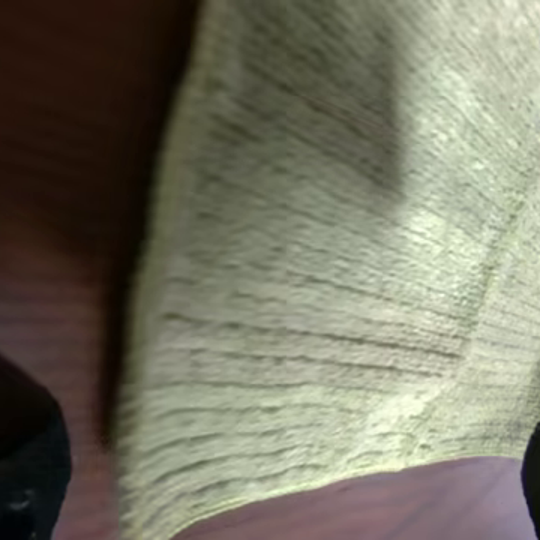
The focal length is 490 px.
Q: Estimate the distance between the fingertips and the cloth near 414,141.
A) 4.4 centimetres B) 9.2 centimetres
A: B
